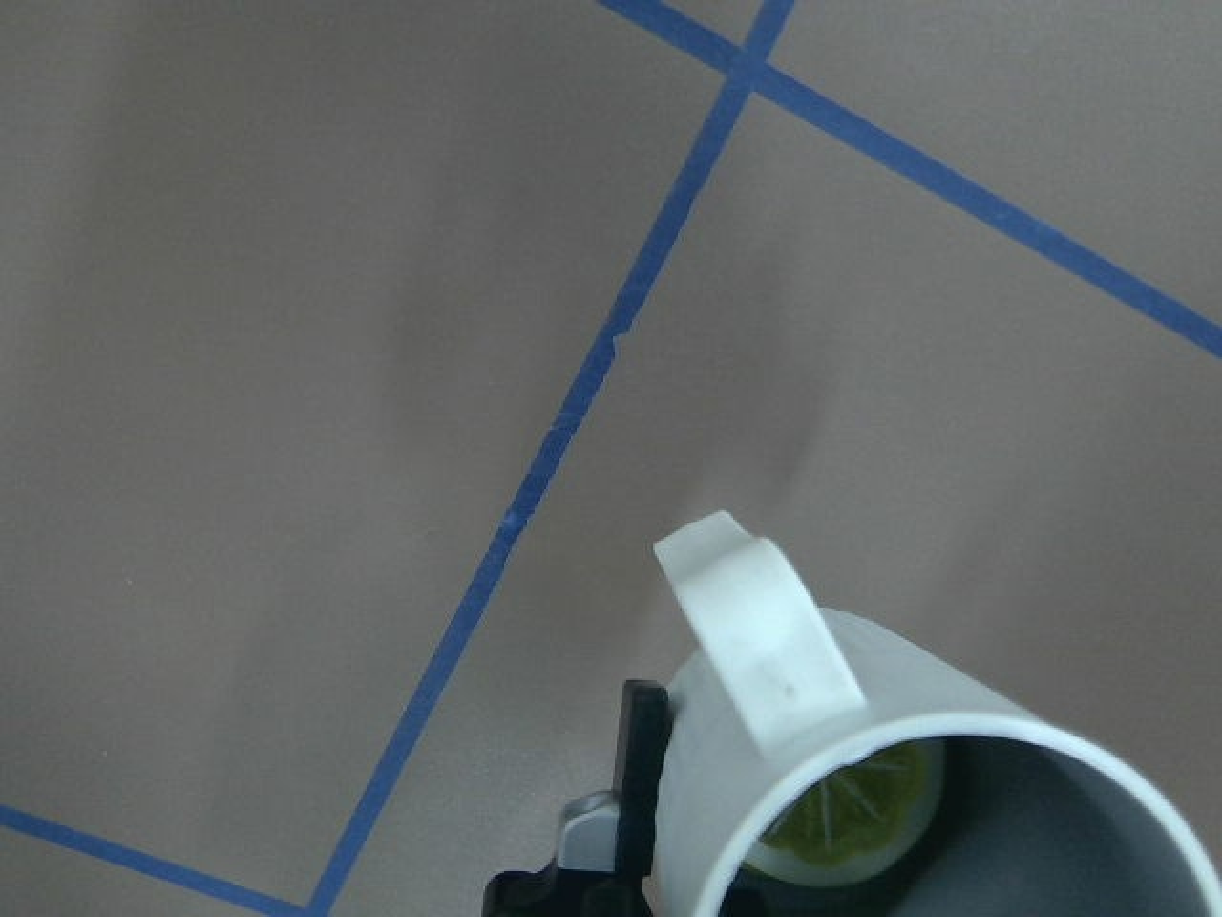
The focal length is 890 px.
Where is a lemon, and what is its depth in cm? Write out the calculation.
Location: (863, 816)
Edges: (773, 877), (942, 765)
Apparent span = √((942 − 773)² + (877 − 765)²) = 203 px
True span ≈ 4.9 cm
Distance from the camera = focal length × true span ÷ apparent span = 890 × 4.9 ÷ 203 = 21.5 cm
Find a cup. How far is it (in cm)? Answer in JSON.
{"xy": [842, 698], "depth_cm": 15.4}
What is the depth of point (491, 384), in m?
0.33
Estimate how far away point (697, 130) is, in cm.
30.9
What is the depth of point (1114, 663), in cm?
38.4
